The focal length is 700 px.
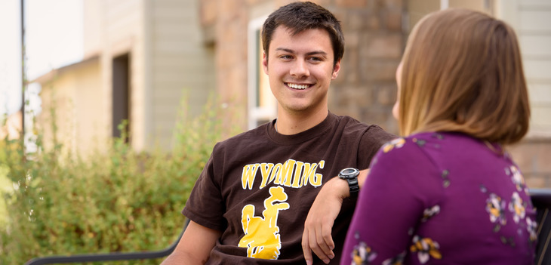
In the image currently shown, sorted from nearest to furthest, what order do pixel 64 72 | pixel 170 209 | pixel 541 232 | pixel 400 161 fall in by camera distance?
1. pixel 400 161
2. pixel 541 232
3. pixel 170 209
4. pixel 64 72

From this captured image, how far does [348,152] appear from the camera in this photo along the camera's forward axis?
7.73 ft

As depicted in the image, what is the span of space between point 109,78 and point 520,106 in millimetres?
12339

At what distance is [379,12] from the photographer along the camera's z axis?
257 inches

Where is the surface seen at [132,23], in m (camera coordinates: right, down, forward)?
(-2.39, -1.83, 11.77)

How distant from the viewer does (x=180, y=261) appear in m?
2.62

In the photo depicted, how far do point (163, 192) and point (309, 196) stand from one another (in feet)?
9.82

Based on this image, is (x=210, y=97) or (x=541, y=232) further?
(x=210, y=97)

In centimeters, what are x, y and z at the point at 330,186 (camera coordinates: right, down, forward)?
(17, 16, 214)

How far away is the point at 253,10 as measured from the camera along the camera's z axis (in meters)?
8.80

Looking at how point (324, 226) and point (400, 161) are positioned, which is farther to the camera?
point (324, 226)

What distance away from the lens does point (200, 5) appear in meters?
11.3

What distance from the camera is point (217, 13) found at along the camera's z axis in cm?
1018

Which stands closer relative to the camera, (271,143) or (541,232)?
(541,232)

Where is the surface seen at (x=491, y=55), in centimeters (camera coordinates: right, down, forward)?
(47, -17, 152)

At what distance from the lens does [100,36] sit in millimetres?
13945

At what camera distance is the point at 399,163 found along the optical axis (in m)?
1.47

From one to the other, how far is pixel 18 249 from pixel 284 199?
323 cm

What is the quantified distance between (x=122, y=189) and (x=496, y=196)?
13.1ft

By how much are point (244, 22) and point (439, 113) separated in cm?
765

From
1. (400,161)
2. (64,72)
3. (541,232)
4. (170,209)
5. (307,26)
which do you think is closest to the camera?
(400,161)

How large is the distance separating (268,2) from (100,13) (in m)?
6.60

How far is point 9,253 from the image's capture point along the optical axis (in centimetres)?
506
